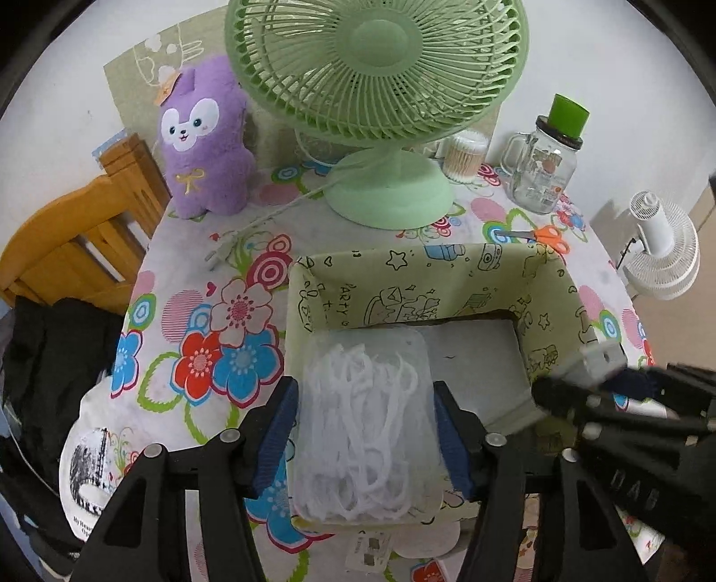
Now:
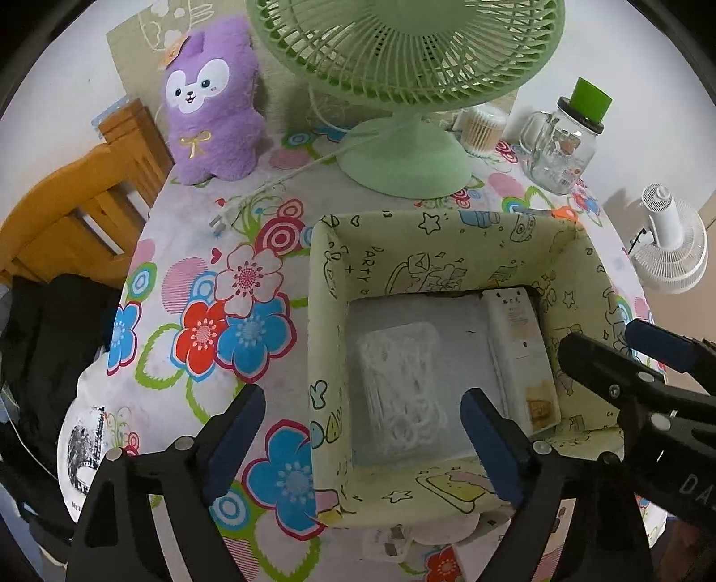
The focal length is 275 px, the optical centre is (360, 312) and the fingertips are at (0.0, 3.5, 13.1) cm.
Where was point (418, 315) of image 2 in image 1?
[396, 343]
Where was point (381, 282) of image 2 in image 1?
[359, 315]
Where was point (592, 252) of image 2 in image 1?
[564, 274]
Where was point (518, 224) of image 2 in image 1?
[485, 253]
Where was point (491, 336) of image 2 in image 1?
[467, 361]
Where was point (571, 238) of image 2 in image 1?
[542, 261]
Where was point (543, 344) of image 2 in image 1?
[521, 366]
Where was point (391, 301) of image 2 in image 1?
[371, 331]
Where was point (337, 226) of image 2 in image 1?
[312, 266]
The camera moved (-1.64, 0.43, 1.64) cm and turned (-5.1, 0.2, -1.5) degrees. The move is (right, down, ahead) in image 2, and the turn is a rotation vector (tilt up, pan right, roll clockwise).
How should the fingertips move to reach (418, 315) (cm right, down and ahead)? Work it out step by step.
Match in image 1: (396, 343)
Lens distortion: small
Without the rotation = (396, 343) rotated by (5.1, -0.2, 1.5) degrees = (394, 319)
Parallax in x = 394 - 418 = -24 px
Pixels from centre = 394 - 360 = 34 px
Depth = (focal length * move right - pixels from centre * move ahead) / parallax = (275 * (-1.64) - 34 * 1.64) / (-24) = (-451 - 55.76) / (-24) = -506.76 / (-24) = 21.1 cm
Right of the camera = (x - centre x) * depth / focal length = (418 - 360) * 21.1 / 275 = 4.5 cm
Down from the camera = (y - centre y) * depth / focal length = (315 - 312) * 21.1 / 275 = 0.2 cm
From the fingertips = (right, down, depth) - fingertips = (4.5, 0.2, 21.1) - (0.0, 3.5, 13.1) = (4.5, -3.3, 8.0) cm
Between the fingers? no
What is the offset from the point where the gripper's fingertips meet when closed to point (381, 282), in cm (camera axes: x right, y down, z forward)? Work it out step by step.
Match in image 1: (359, 315)
Lens distortion: small
Without the rotation = (359, 315) rotated by (5.1, -0.2, 1.5) degrees = (358, 290)
Parallax in x = 358 - 381 = -23 px
Pixels from centre = 358 - 360 = -2 px
Depth = (focal length * move right - pixels from centre * move ahead) / parallax = (275 * (-1.64) - (-2) * 1.64) / (-23) = (-451 - (-3.28)) / (-23) = -447.72 / (-23) = 19.5 cm
Right of the camera = (x - centre x) * depth / focal length = (381 - 360) * 19.5 / 275 = 1.5 cm
Down from the camera = (y - centre y) * depth / focal length = (282 - 312) * 19.5 / 275 = -2.1 cm
From the fingertips = (right, down, depth) - fingertips = (1.5, -2.1, 19.5) - (0.0, 3.5, 13.1) = (1.5, -5.6, 6.4) cm
Between the fingers? no
